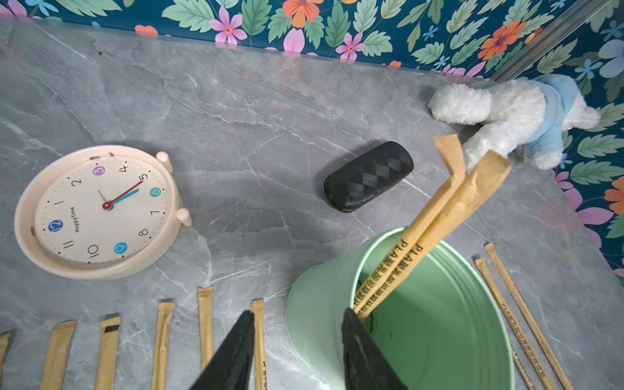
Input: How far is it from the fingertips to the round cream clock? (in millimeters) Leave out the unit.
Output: 224
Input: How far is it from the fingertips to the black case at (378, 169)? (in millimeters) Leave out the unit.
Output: 256
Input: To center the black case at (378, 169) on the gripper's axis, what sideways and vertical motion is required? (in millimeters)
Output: 109 to the right, 22 down
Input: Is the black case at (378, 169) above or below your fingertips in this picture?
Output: above
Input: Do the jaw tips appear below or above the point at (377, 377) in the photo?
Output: above
